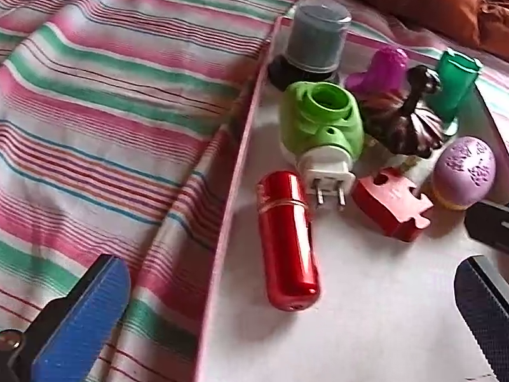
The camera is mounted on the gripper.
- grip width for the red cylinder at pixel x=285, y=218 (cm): 2.4
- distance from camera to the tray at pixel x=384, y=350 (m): 0.169
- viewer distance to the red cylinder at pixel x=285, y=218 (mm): 185
